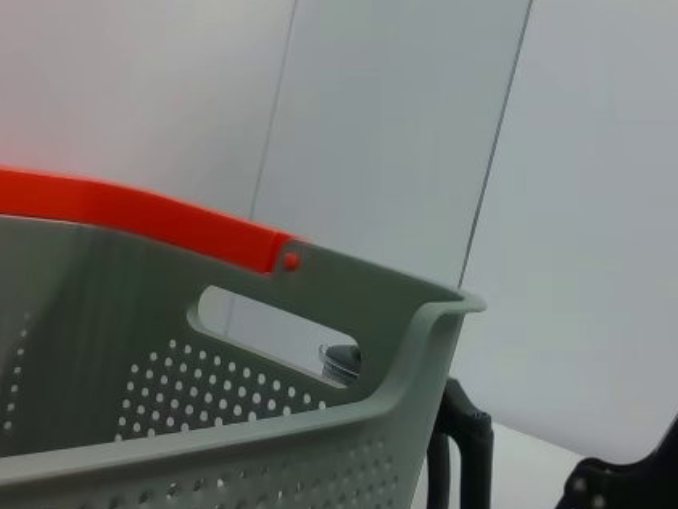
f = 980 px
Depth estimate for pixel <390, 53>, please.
approximately 0.779m
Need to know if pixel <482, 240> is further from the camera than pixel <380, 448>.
yep
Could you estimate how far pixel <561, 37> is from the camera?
approximately 0.967m
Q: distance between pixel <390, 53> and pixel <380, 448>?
approximately 0.472m
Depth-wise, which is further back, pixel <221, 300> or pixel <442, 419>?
pixel <221, 300>
